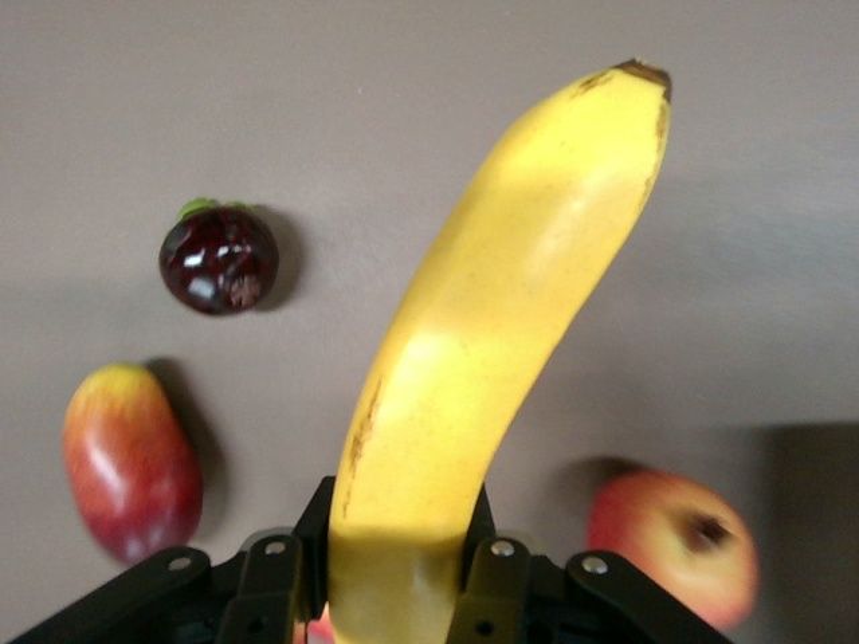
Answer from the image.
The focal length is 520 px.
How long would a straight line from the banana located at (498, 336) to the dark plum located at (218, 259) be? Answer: about 202 mm
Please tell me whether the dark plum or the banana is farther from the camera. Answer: the dark plum
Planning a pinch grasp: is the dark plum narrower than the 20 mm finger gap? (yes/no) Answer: no
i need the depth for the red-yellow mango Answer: about 280 mm
